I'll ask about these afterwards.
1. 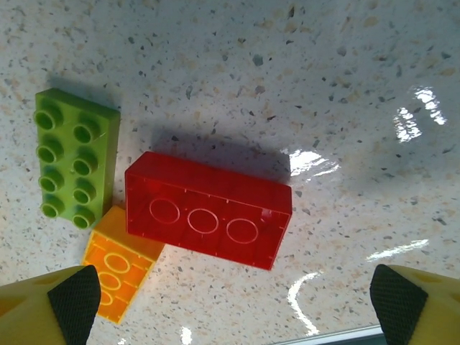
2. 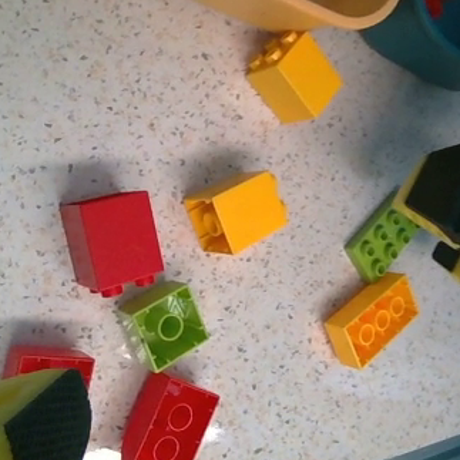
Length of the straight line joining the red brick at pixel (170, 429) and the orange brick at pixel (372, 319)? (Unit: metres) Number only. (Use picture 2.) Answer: 0.145
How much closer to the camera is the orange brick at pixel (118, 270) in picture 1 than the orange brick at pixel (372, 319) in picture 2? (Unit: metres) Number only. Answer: 0.217
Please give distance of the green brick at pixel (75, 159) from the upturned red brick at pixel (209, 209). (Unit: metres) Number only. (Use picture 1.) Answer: 0.060
